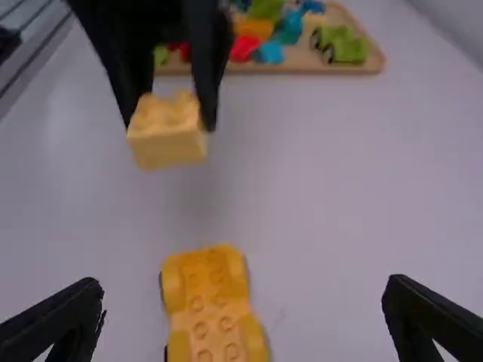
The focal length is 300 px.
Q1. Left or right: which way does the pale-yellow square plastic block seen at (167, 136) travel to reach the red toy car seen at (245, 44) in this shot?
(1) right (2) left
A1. 1

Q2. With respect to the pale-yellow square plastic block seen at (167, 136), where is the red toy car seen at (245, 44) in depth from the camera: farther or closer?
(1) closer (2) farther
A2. 2

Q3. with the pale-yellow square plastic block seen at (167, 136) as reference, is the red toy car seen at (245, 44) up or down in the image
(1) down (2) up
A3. 2

